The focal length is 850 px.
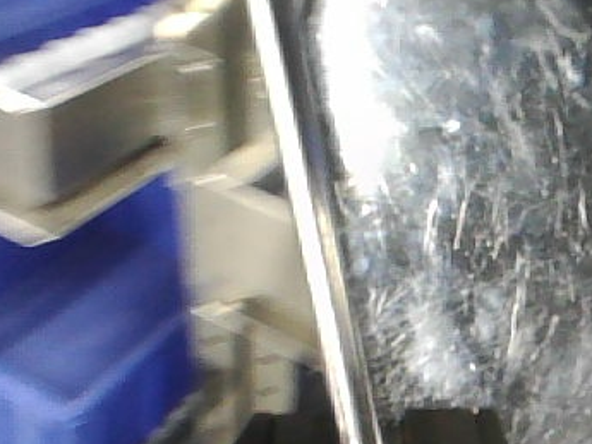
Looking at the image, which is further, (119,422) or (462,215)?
(119,422)

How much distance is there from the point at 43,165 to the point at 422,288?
490 mm

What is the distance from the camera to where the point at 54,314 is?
1003 millimetres

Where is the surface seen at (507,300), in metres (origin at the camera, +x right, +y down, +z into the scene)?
(0.036, 0.013, 0.141)

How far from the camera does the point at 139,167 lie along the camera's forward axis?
0.669 m

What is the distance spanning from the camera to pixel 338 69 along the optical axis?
15.0cm

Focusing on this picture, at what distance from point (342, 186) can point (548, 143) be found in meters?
0.037

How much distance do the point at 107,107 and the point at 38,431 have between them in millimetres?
416

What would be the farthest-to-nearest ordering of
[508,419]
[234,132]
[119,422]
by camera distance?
1. [119,422]
2. [234,132]
3. [508,419]

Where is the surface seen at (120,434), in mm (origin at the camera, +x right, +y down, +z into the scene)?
(-185, 226, 922)

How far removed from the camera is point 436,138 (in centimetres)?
14.3

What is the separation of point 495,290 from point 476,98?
3.3 centimetres

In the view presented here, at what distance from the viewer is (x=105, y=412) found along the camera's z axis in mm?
893

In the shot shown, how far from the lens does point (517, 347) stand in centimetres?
14.0

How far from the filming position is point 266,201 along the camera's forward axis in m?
0.543

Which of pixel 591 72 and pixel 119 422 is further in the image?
pixel 119 422

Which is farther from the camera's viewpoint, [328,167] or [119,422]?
[119,422]

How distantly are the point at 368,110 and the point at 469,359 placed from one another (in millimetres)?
45

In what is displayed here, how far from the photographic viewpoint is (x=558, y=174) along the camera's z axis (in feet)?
0.478

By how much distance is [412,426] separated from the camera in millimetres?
100

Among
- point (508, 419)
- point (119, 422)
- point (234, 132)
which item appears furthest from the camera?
point (119, 422)

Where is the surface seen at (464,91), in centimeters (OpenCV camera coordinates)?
(2.9, -2.3, 14.5)

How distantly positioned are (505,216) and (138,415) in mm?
841
